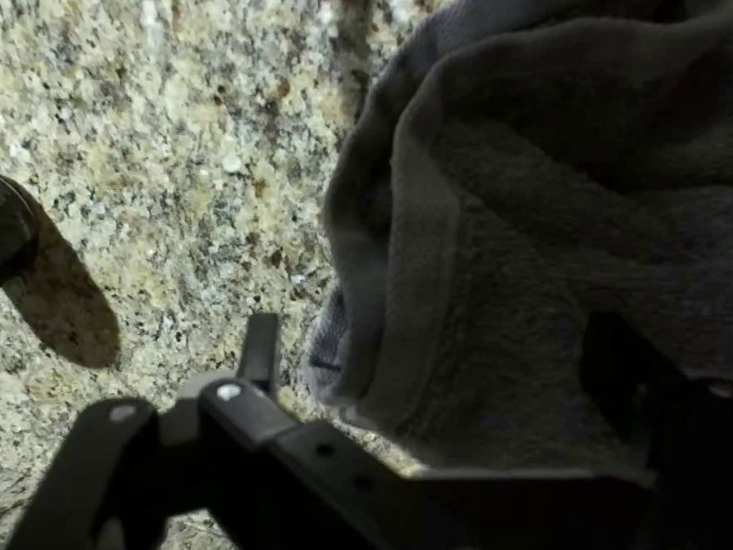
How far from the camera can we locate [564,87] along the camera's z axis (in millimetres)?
192

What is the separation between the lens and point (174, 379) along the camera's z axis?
1.213 feet

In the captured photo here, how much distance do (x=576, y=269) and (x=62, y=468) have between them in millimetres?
152

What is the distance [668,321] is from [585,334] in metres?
0.032

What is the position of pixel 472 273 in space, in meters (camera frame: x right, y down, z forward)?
(0.031, 0.000, 0.183)

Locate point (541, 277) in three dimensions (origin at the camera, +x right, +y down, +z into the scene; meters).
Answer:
(0.052, 0.001, 0.187)

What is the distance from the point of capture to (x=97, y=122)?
0.300m

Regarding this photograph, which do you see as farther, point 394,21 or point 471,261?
point 394,21

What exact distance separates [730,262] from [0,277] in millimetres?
326

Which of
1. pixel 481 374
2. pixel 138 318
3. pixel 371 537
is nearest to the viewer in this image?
pixel 371 537

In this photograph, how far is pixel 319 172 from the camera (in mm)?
289

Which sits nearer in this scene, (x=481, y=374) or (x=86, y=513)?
(x=86, y=513)

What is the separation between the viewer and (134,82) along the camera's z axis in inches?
11.27

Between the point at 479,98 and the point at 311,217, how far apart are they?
12.9 centimetres

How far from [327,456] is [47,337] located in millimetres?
348

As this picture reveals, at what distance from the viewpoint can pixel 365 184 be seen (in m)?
0.203

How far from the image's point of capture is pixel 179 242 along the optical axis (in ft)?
1.062

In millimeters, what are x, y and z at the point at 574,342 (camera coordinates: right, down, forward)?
(61, 20, 185)

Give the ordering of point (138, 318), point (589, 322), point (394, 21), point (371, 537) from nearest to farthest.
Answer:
point (371, 537) < point (589, 322) < point (394, 21) < point (138, 318)

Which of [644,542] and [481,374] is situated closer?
[644,542]

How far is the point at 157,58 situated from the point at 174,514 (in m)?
0.229

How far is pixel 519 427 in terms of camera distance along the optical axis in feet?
0.638

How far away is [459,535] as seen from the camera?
7.4 centimetres
